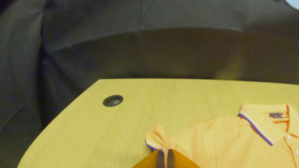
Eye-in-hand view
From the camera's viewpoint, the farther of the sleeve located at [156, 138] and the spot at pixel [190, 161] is the sleeve located at [156, 138].
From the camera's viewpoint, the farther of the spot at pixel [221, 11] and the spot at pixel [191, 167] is the spot at pixel [221, 11].
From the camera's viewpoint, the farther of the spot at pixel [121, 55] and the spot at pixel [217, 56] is the spot at pixel [121, 55].
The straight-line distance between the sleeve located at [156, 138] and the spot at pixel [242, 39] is 388 millimeters.
